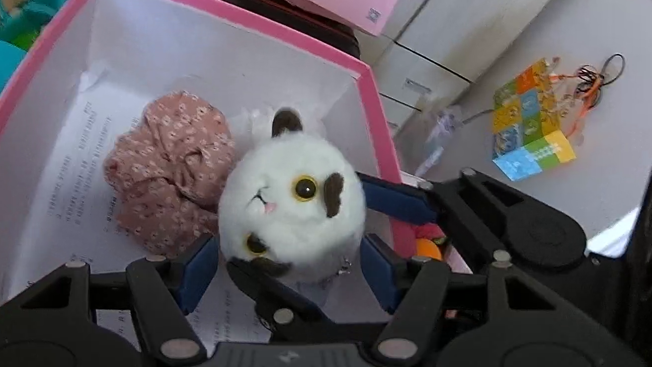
Of the statements the colourful cube near (x=529, y=127) is nearer or the round white plush toy is nearer, regarding closeness to the lens, which one is an error? the colourful cube is nearer
Suppose two grippers wait at opposite side edges of the image. Which one, right or left, has the shorter reach to the crumpled pink floral cloth near (x=168, y=171)? left
To drag the colourful cube near (x=529, y=127) away from the round white plush toy, should I pull it leftward in the picture? no
In a mirrored, selfie-style preview of this shot, which way from the colourful cube near (x=529, y=127) is the round white plush toy: left or right? right
Would you need to add to the teal bag near (x=19, y=27)'s x-coordinate to reach the centre's x? yes
In 'the round white plush toy is ___ the camera than the colourful cube near (x=529, y=127)', which phrase, closer to or farther from, would make the sentence right? closer to
